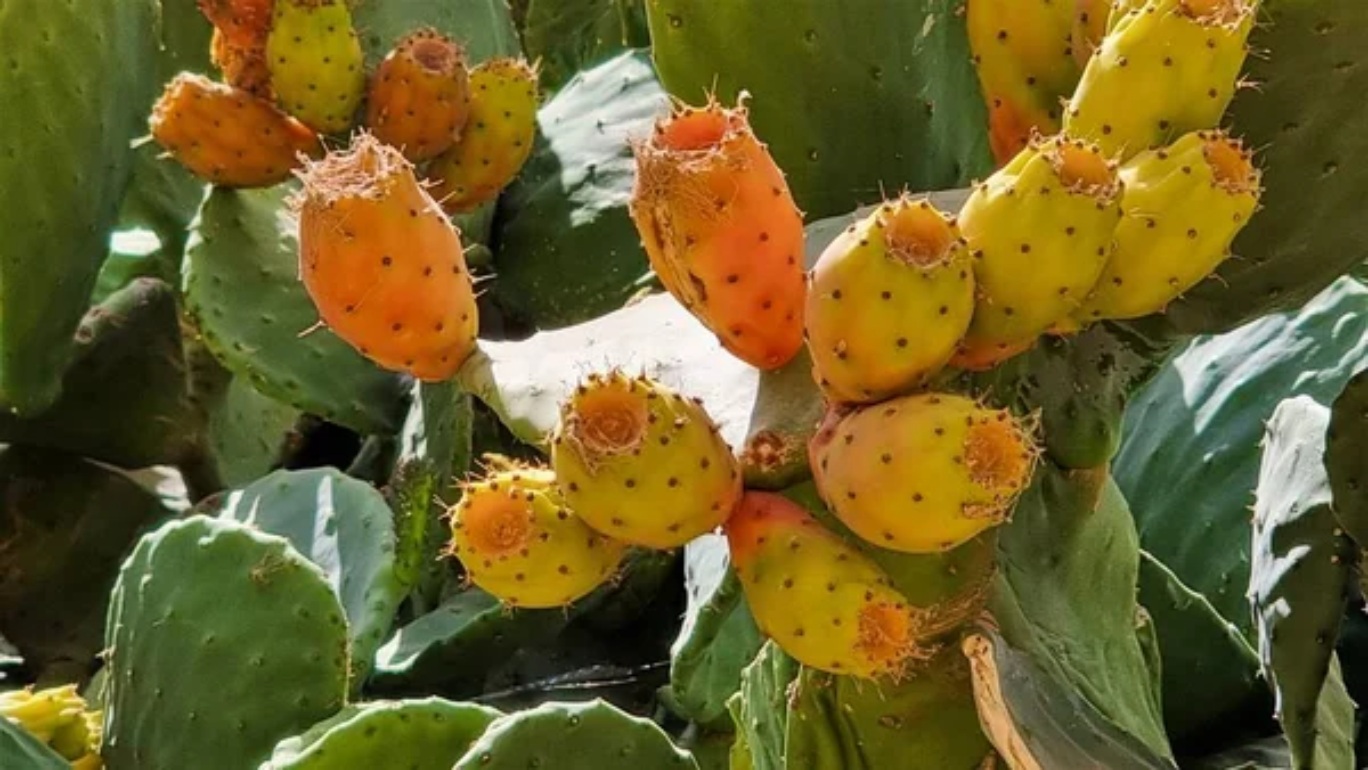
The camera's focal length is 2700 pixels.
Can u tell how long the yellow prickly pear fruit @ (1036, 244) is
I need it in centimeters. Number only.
7.0

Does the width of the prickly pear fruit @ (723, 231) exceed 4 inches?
Nope.

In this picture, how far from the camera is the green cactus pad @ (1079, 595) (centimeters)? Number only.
91.8

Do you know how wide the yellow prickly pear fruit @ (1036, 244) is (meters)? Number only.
0.042

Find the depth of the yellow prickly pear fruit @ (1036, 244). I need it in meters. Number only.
0.749

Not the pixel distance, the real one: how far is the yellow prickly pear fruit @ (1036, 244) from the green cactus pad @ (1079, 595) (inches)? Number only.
8.1

